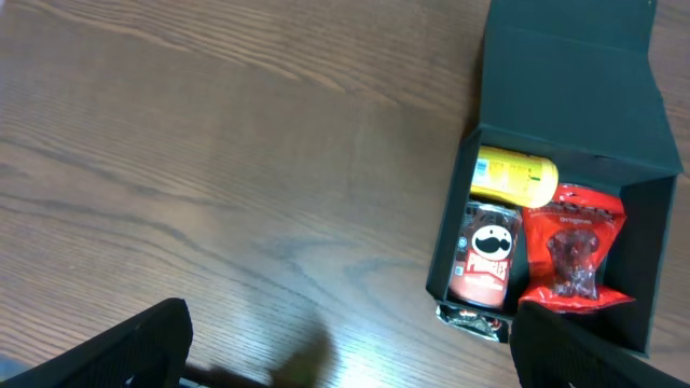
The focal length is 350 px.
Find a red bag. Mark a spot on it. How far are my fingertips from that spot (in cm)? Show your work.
Where the fingertips would meet: at (343, 318), depth ~ 9.5 cm
Red bag: at (574, 226), depth ~ 37.3 cm
Forward = object depth - fingertip depth = 37.3 - 9.5 = 27.8 cm
Right of the fingertips ~ 24.5 cm
Down from the fingertips ~ 0.1 cm
Total distance = sqrt(forward**2 + right**2 + down**2) = sqrt(27.8**2 + 24.5**2 + 0.1**2) = 37.1 cm
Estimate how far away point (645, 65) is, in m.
0.420
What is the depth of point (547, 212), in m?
0.389
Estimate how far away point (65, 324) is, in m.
0.445
